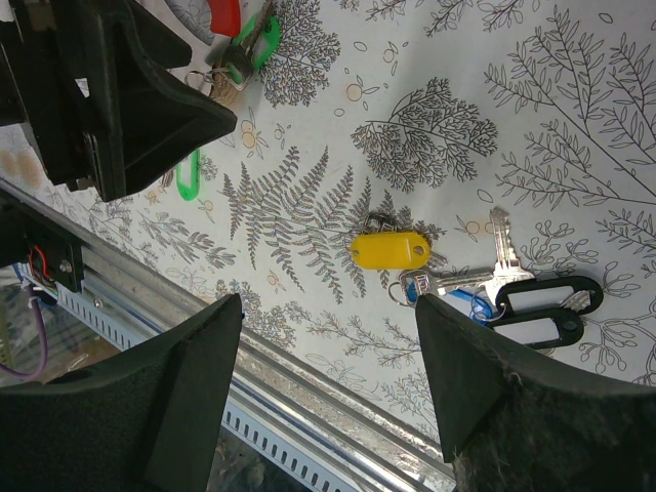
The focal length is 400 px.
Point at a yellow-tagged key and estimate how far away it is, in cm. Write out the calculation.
Position in the image: (379, 250)
Edges: (351, 250), (429, 250)
Apparent size = 429 − 351 = 78 px
Actual size ≈ 4.7 cm
Depth = focal length × actual size / apparent size = 400 × 4.7 / 78 = 24.1 cm
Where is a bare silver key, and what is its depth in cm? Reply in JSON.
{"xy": [508, 271], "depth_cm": 20.6}
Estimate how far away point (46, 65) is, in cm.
13.4
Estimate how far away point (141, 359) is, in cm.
8.4
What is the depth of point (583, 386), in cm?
6.3
